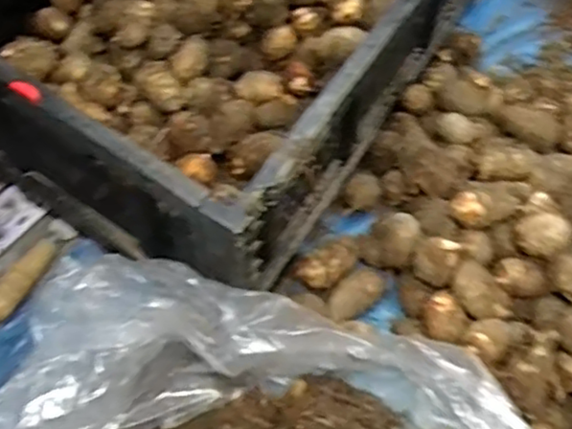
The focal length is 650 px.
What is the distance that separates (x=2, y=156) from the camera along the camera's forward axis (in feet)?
2.305

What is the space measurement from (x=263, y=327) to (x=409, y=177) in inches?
8.71

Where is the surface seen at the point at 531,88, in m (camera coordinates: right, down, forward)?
(0.286, -0.147, 0.734)

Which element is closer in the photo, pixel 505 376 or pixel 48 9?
pixel 505 376

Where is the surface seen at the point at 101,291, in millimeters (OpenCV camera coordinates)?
(-155, 62, 566)

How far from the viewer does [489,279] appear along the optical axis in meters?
0.579

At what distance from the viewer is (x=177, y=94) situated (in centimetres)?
62.6

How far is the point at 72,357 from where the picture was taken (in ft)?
1.760

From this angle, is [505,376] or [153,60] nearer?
[505,376]

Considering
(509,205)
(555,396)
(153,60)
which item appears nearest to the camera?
(555,396)

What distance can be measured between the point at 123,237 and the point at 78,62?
0.629 ft

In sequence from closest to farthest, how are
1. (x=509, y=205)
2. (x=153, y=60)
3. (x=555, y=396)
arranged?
(x=555, y=396) → (x=509, y=205) → (x=153, y=60)

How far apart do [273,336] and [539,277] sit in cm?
24.7

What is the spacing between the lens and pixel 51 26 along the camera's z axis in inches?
27.38

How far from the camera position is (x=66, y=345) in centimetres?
55.1

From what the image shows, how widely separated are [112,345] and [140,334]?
0.023 meters

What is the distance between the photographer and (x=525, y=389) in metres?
0.532

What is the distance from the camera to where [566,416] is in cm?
54.1

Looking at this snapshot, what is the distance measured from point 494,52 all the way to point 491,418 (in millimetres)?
483

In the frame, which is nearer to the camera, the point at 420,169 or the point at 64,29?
the point at 420,169

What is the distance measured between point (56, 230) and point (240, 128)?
23.4cm

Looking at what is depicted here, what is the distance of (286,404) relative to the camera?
1.909ft

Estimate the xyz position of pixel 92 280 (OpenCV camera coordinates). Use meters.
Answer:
(-0.161, 0.052, 0.561)
